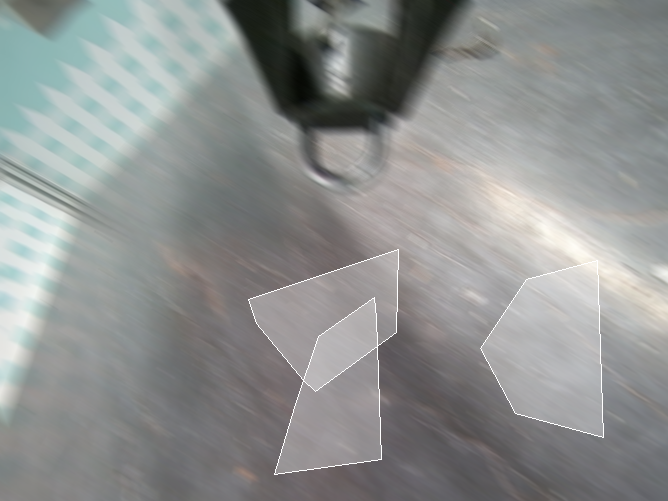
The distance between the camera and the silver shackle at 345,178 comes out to 3.3 inches.
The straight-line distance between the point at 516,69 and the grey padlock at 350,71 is 7.3 inches.
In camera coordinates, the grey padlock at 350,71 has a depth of 3.1 inches.
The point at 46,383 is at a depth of 13.3 inches.
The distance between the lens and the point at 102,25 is 22.6 inches.
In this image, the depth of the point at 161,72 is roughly 25.5 inches.
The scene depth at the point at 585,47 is 6.8 inches.
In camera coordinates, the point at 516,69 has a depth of 7.7 inches.
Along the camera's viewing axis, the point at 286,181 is 11.0 inches out.
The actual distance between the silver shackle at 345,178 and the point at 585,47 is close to 8.1 inches.
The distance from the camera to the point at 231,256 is 10.5 inches.
